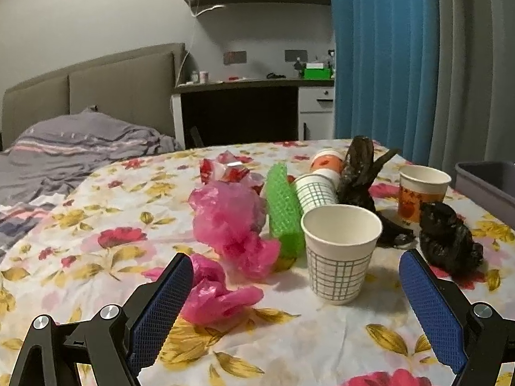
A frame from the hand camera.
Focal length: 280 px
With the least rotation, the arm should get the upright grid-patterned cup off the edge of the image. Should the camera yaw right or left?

left

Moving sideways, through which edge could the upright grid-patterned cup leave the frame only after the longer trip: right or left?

left

